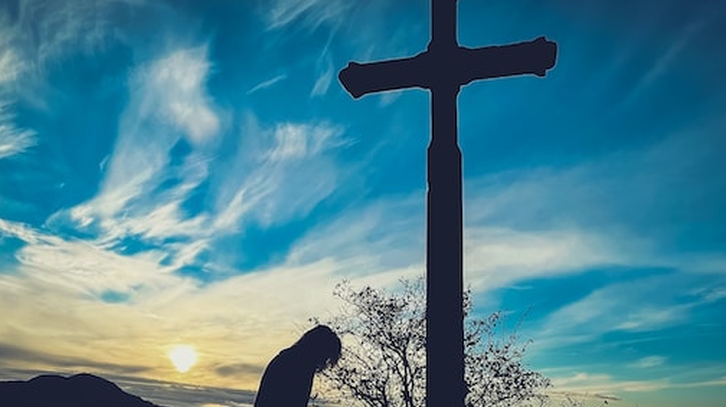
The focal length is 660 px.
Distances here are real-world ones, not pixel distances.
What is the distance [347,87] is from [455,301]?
305 centimetres

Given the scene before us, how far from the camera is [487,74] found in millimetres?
7263

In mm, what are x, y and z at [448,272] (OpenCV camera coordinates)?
(866, 698, 6596)

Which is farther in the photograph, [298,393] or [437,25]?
[298,393]

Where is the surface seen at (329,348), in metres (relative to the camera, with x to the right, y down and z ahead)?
(-0.54, 2.31, 10.36)

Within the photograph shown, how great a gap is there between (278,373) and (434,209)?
462 cm

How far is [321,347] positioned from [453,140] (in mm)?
4744

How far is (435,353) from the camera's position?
635 cm

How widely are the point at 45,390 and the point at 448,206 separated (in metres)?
29.2

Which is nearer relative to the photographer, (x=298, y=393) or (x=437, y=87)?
(x=437, y=87)

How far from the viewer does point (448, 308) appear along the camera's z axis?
6.46 m

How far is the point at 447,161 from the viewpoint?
684 cm

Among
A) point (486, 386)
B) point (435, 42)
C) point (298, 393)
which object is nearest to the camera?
point (435, 42)

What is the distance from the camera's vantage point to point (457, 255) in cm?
670

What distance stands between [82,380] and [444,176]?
3267cm

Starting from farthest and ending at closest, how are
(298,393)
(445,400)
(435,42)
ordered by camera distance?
(298,393)
(435,42)
(445,400)

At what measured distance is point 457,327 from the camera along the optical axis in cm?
643

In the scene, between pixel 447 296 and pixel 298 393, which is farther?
pixel 298 393

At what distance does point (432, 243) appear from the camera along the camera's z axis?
6.77m

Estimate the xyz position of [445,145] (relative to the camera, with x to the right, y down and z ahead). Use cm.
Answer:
(87, -60, 692)

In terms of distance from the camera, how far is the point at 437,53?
7438 mm

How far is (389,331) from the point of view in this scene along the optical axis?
15956mm

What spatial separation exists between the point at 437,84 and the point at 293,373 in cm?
512
